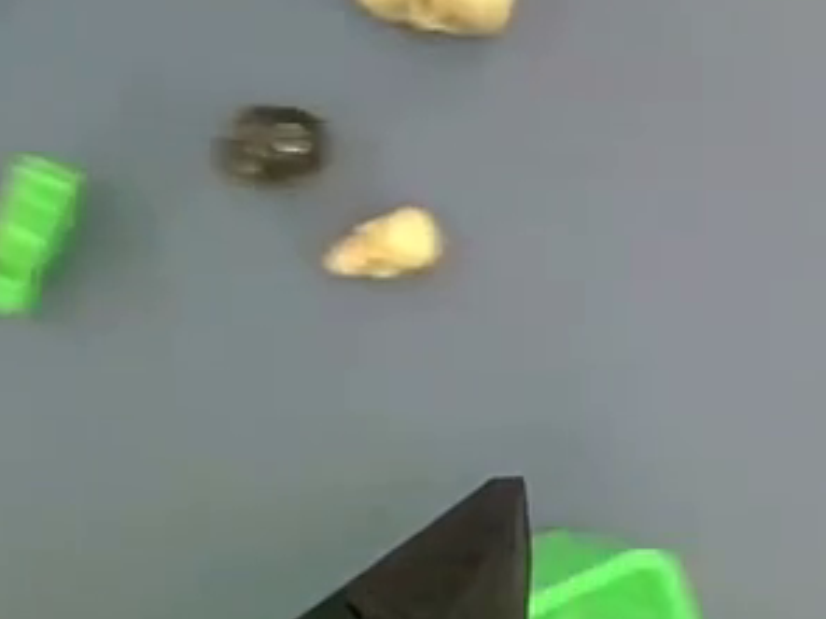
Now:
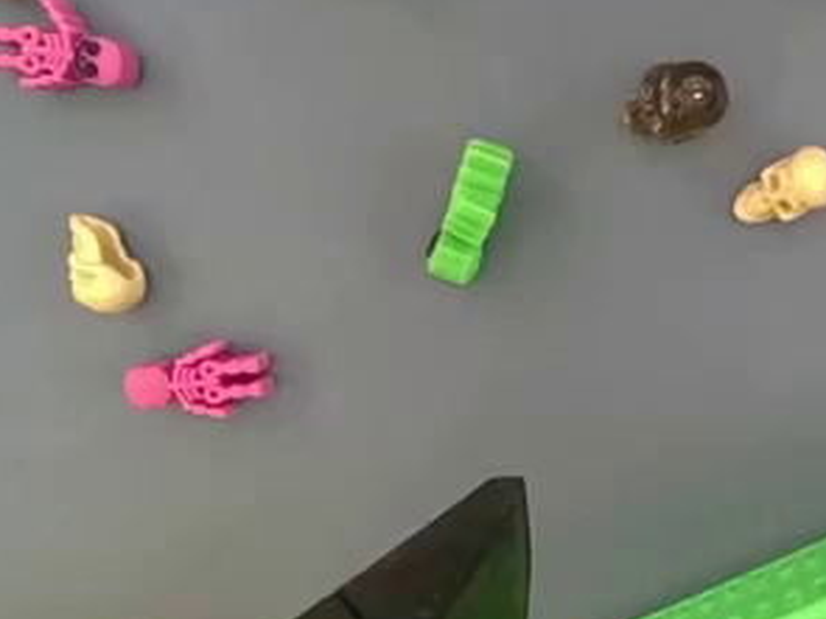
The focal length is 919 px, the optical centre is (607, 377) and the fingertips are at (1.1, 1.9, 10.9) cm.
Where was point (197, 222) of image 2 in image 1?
out of view
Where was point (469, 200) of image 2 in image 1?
[14, 223]
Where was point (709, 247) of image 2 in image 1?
[299, 295]
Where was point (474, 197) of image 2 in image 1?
[22, 221]
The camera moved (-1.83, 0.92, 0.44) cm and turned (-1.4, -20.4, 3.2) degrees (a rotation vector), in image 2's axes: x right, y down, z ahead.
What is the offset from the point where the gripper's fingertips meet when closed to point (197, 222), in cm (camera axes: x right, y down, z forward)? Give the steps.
Same point in image 1: out of view, so can't triangulate
Depth by eye: about 22.9 cm
Right of the camera = (x - centre x) * depth / focal length = (197 - 607) * 22.9 / 919 = -10.2 cm
Down from the camera = (y - centre y) * depth / focal length = (222 - 377) * 22.9 / 919 = -3.9 cm
From the fingertips = (right, down, depth) - fingertips = (-10.2, -3.9, 22.9) - (1.1, 1.9, 10.9) = (-11.3, -5.8, 12.0) cm
Would the fingertips close on that exact spot? no
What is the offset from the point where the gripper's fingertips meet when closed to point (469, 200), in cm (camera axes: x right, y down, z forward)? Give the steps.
Same point in image 1: (14, 223)
Lens distortion: small
Corrected for the turn = (14, 223) rotated by (1.4, 20.4, -3.2) degrees = (396, 243)
Shift in x = 396 - 469 = -73 px
Pixels from centre = 396 - 607 = -211 px
Depth = (focal length * move right - pixels from centre * move ahead) / shift = (919 * (-1.83) - (-211) * 0.44) / (-73) = (-1681.77 - (-92.84)) / (-73) = -1588.93 / (-73) = 21.8 cm
Right of the camera = (x - centre x) * depth / focal length = (469 - 607) * 21.8 / 919 = -3.3 cm
Down from the camera = (y - centre y) * depth / focal length = (200 - 377) * 21.8 / 919 = -4.2 cm
From the fingertips = (right, down, depth) - fingertips = (-3.3, -4.2, 21.8) - (1.1, 1.9, 10.9) = (-4.4, -6.1, 10.9) cm
Would the fingertips close on that exact spot? no
